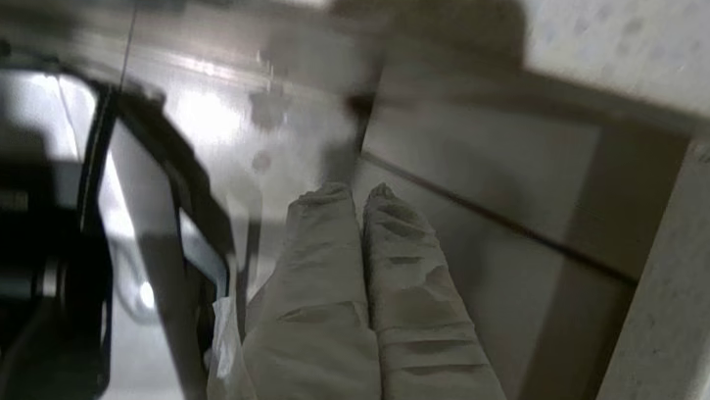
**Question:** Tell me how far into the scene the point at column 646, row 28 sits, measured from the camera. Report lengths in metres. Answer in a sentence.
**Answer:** The range from the camera to the point at column 646, row 28 is 0.151 meters.

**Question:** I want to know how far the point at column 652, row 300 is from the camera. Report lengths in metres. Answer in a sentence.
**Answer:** The distance from the camera to the point at column 652, row 300 is 0.192 meters.

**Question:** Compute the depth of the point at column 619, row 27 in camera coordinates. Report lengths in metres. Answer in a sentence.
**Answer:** The range from the camera to the point at column 619, row 27 is 0.151 meters.

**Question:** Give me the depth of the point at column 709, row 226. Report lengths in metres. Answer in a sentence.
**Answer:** The estimated depth of the point at column 709, row 226 from the camera is 0.179 meters.

